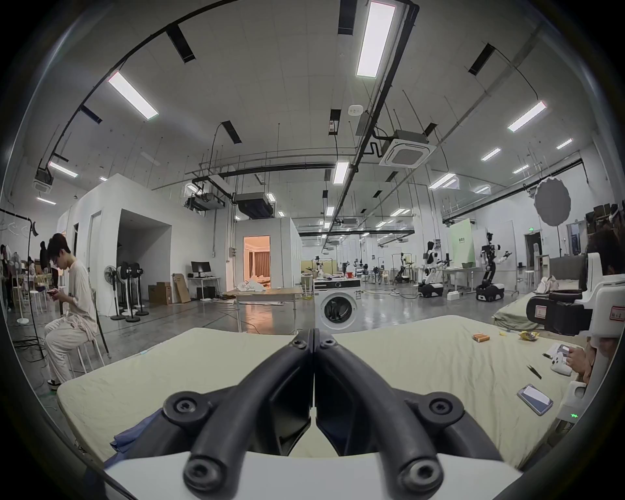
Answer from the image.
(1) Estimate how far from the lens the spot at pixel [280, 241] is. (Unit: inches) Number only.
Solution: 288.5
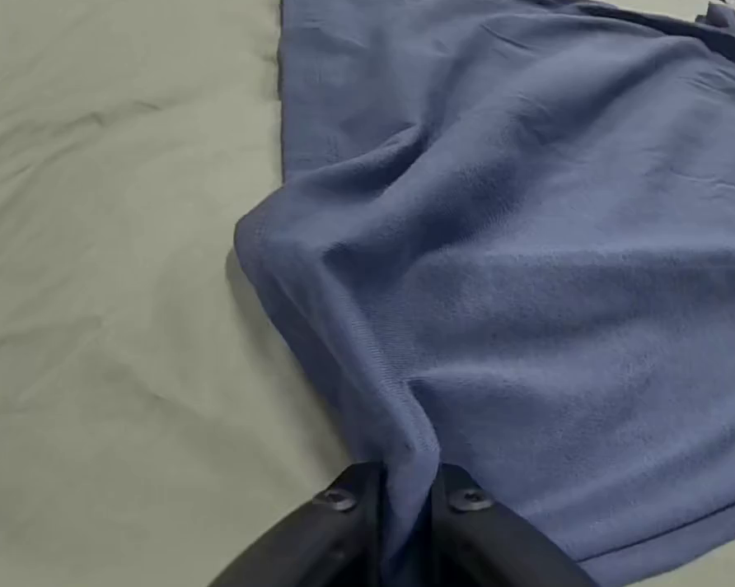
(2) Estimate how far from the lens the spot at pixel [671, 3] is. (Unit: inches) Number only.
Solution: 21.6
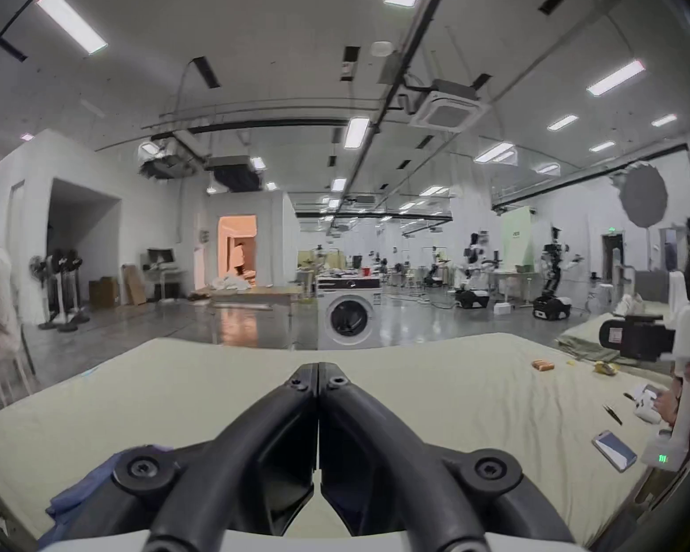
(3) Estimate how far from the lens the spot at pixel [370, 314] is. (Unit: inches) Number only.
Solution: 92.3
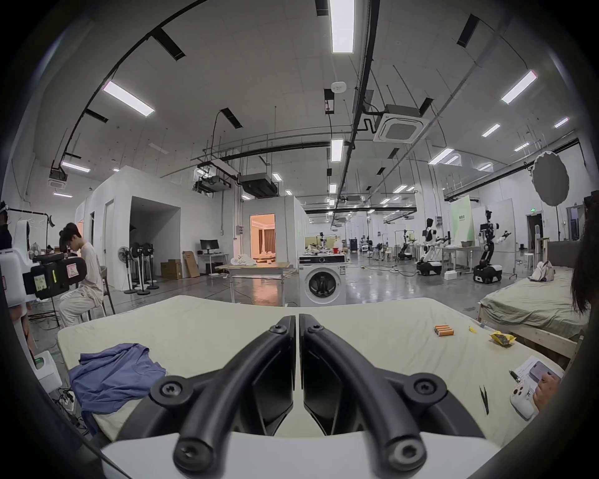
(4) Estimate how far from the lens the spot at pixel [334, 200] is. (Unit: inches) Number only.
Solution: 346.5
